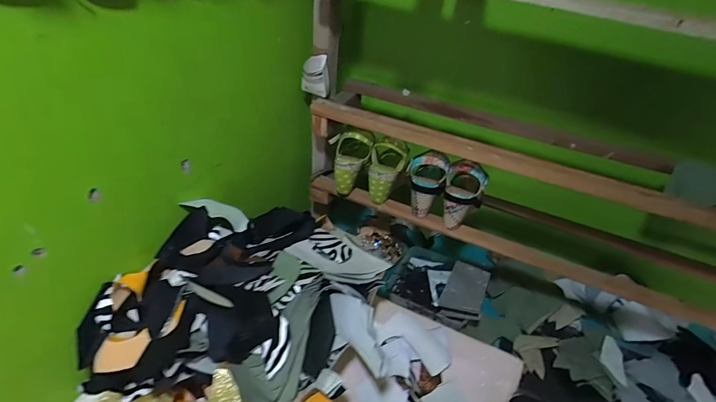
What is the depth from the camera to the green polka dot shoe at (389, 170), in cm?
82.9
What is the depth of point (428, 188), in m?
0.778
